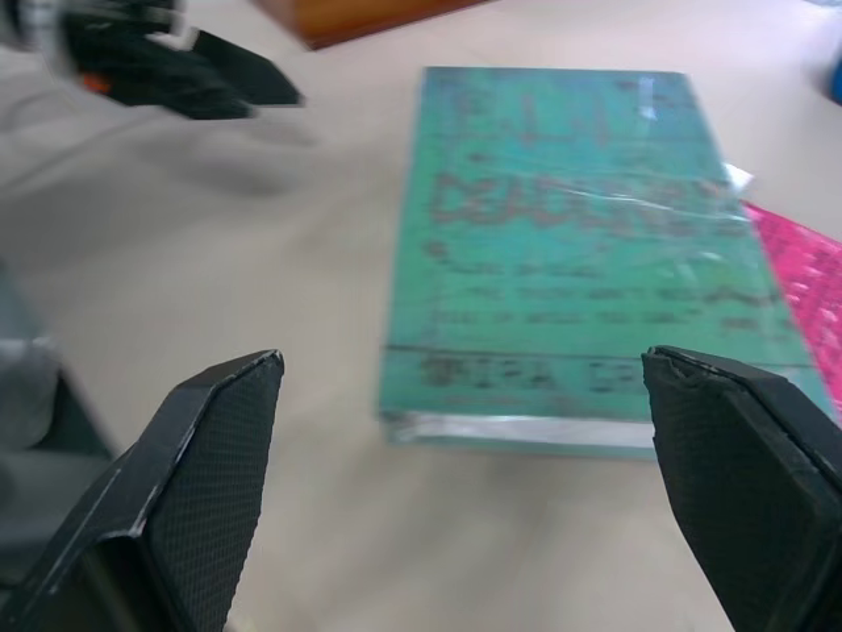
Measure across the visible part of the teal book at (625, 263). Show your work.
Actual size ≈ 15.9 cm
Edge pixels: (396, 257), (768, 267)
Size in pixels = √((768 - 396)² + (267 - 257)²) = 372 px
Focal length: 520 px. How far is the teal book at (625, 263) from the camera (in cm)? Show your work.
Depth = focal length × actual size / size in pixels = 520 × 15.9 / 372 = 22.2 cm
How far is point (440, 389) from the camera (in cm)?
18.7
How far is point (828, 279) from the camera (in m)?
0.243
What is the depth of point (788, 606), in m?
0.061
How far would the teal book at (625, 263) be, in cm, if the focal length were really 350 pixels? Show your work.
Depth = focal length × actual size / size in pixels = 350 × 15.9 / 372 = 15.0 cm
